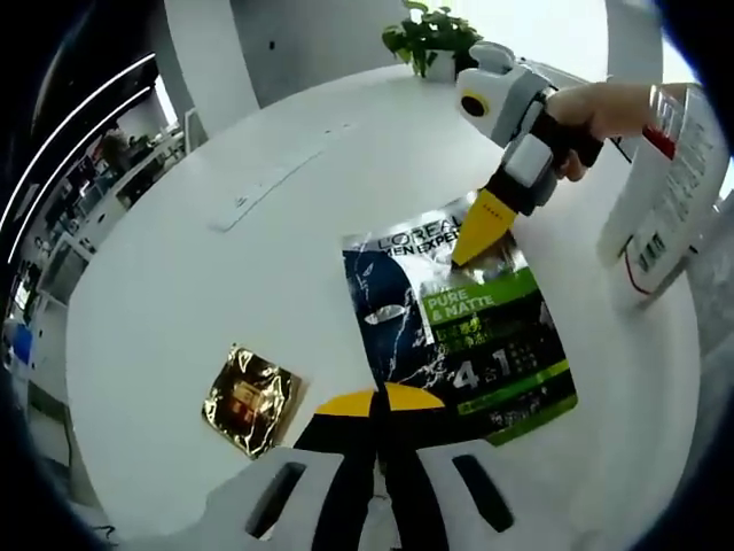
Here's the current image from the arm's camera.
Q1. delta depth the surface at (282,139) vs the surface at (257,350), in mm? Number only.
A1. 233

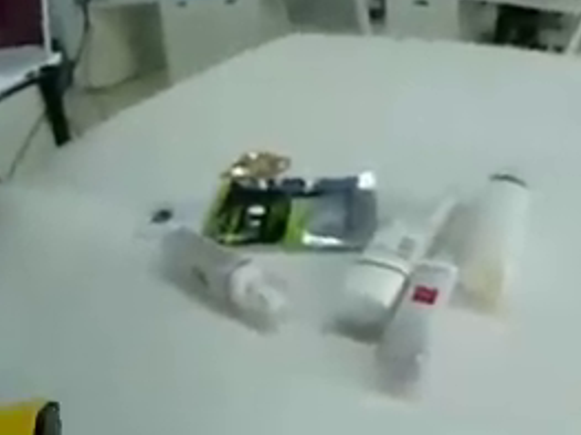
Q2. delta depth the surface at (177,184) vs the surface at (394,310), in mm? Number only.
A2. 222

